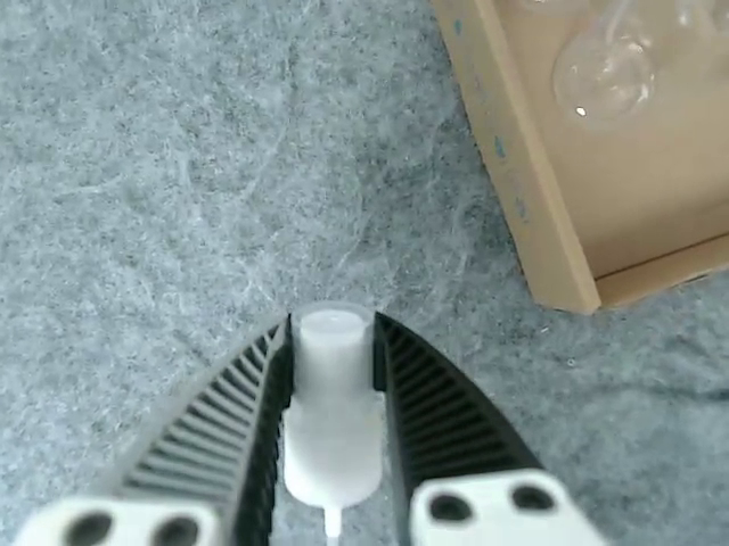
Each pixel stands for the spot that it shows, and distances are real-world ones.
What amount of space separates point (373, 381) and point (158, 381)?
126 mm

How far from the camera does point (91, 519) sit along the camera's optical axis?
0.234 feet

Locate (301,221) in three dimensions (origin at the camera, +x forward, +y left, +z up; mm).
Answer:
(216, 26, 23)

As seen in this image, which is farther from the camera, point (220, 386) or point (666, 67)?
point (666, 67)

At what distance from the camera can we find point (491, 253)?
0.692 feet

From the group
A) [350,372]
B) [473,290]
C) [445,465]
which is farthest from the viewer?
[473,290]

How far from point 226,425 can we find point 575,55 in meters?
0.203

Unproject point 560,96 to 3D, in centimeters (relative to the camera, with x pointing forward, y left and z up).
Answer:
(21.4, -8.2, 7.4)

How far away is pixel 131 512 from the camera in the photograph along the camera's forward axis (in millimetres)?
72

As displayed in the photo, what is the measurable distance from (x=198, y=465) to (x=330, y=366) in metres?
0.042

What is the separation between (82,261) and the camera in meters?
0.220

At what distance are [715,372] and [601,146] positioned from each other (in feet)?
0.334

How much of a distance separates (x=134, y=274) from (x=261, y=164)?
0.233ft

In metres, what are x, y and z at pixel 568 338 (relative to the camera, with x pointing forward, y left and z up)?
(0.208, -0.083, -0.025)

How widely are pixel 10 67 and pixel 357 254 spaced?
17.6 centimetres

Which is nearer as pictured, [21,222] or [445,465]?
[445,465]

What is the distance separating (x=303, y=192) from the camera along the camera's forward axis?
217 mm

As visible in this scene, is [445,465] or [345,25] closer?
[445,465]

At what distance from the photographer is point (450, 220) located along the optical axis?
0.213 metres

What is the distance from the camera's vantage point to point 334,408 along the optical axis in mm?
124

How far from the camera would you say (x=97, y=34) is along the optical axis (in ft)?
0.744

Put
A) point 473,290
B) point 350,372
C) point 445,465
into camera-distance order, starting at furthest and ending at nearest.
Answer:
point 473,290 → point 350,372 → point 445,465

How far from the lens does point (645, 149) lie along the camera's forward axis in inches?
8.34
